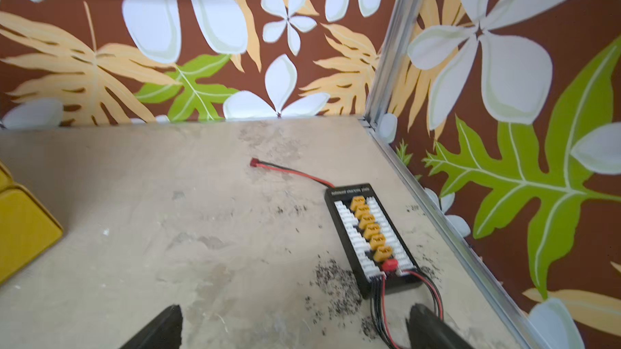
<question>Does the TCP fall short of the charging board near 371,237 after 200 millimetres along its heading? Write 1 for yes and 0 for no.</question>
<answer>0</answer>
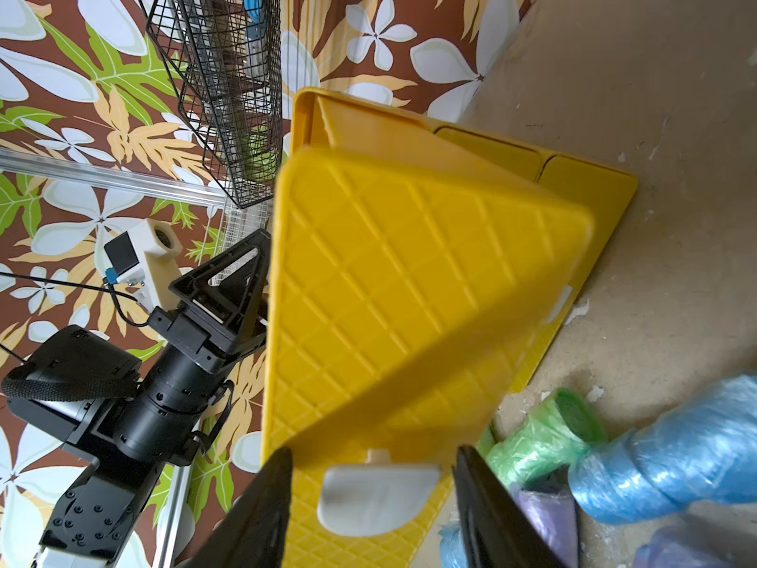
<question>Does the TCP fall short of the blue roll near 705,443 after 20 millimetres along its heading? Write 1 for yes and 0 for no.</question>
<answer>1</answer>
